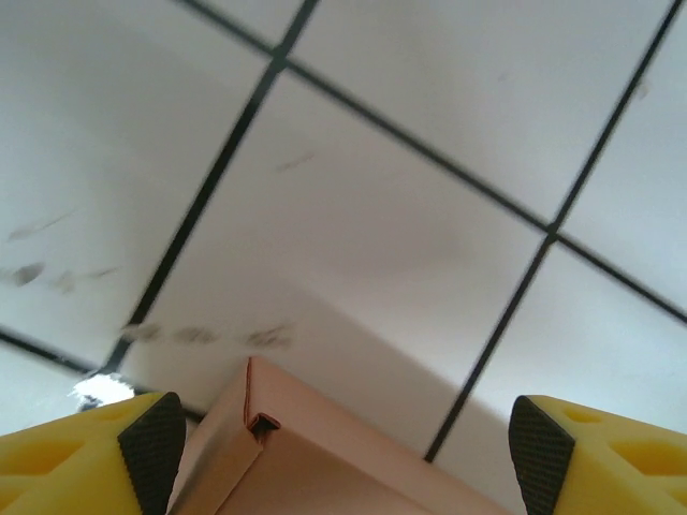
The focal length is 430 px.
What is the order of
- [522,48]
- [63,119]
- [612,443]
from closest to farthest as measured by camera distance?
[612,443] → [63,119] → [522,48]

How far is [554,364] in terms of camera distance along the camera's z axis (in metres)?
0.143

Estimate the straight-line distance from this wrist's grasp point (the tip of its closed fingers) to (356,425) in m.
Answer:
0.037

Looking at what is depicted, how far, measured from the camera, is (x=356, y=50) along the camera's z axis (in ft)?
0.392

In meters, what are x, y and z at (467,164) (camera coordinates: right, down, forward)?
(0.038, -0.029, 0.129)

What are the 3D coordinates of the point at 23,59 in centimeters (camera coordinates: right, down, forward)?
(-7.9, -5.0, 10.4)

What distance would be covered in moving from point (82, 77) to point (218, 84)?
0.034m

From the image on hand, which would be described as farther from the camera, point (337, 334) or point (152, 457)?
point (337, 334)

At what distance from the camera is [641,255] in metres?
0.145

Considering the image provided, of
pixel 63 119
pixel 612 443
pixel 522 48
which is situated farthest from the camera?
pixel 522 48

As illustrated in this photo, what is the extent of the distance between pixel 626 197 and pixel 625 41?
0.050 meters

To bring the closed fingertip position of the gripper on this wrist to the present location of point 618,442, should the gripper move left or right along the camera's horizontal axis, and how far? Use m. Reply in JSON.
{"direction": "right", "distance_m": 0.044}

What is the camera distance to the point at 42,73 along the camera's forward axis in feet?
0.345

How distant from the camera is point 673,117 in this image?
14.1 cm

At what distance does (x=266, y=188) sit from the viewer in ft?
0.390

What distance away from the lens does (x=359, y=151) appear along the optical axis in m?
0.123

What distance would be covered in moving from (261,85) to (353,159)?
32mm

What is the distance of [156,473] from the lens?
8.2cm

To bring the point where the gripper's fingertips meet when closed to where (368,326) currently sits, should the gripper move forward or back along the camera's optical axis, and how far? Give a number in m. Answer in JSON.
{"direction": "forward", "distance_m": 0.035}

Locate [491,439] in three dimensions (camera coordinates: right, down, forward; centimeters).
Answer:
(5.0, 6.0, 14.1)

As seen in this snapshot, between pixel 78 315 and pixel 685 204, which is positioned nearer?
pixel 78 315

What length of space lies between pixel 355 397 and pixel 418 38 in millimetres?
108

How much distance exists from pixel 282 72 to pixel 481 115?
60mm

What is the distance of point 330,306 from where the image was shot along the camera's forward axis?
0.413 ft

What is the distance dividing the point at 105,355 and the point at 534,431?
4.24 inches

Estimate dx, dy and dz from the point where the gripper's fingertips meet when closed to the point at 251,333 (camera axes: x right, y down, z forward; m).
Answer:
(-0.027, -0.013, 0.029)
